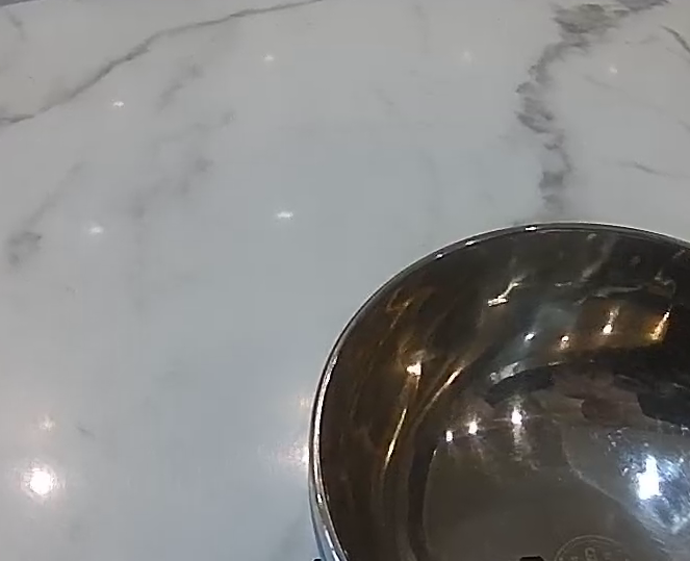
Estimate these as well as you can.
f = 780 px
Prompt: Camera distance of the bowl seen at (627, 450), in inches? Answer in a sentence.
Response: The scene depth at the bowl seen at (627, 450) is 6.6 in.

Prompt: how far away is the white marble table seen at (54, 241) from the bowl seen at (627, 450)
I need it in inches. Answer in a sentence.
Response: The distance from the bowl seen at (627, 450) to the white marble table seen at (54, 241) is 8.4 in.

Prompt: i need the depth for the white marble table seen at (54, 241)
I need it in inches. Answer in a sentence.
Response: The distance between the camera and the white marble table seen at (54, 241) comes out to 10.9 in.

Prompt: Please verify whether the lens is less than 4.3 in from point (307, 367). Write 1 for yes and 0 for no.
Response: 0

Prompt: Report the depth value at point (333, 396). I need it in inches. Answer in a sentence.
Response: The camera sees point (333, 396) at a depth of 5.4 in.

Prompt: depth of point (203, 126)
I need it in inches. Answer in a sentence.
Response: Point (203, 126) has a depth from the camera of 13.3 in.

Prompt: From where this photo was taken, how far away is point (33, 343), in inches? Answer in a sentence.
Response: Point (33, 343) lies at roughly 9.4 in from the camera.

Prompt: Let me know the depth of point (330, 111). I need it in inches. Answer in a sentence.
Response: The z-distance from the camera to point (330, 111) is 13.7 in.

